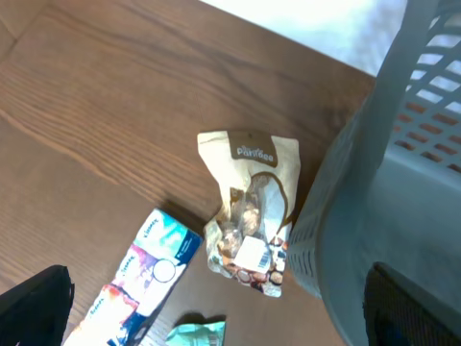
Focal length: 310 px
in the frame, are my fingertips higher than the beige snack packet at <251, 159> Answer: no
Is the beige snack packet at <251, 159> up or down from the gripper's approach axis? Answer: down
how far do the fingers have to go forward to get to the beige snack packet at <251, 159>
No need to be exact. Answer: 32 cm
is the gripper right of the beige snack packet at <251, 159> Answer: no
